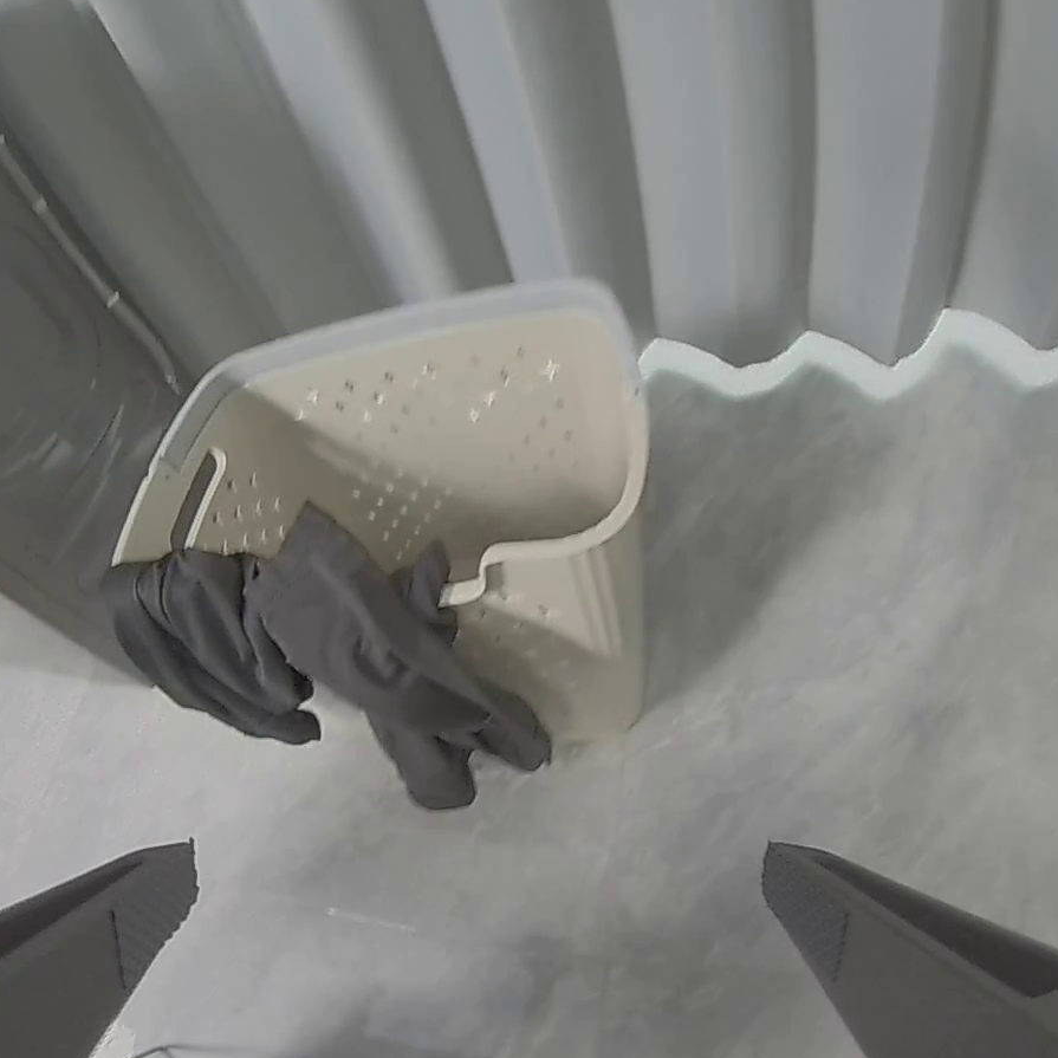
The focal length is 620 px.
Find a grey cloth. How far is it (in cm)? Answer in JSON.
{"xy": [200, 621], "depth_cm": 36.2}
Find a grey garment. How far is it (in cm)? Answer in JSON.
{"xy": [358, 634], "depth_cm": 33.7}
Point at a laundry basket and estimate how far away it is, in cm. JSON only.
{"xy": [484, 426], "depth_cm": 55.9}
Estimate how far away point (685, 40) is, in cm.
48.0
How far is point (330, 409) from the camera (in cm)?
56.4
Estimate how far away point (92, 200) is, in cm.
67.8
